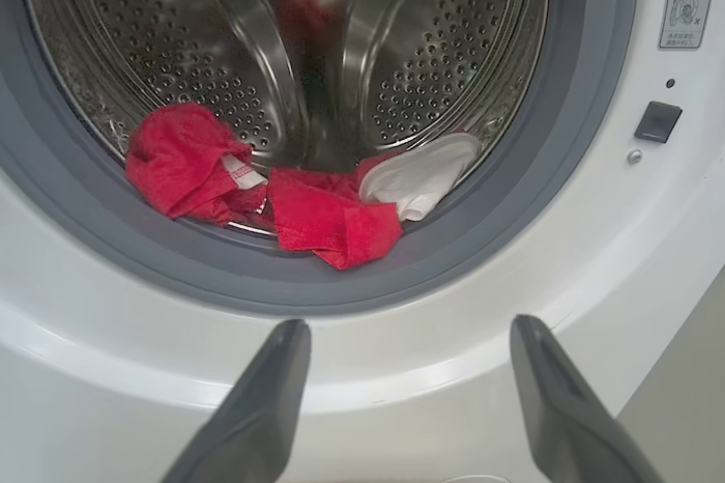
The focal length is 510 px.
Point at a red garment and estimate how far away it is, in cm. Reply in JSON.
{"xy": [180, 176], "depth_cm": 35.2}
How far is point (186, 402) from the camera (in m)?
0.361
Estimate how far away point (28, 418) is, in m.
0.346
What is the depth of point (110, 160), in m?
0.329
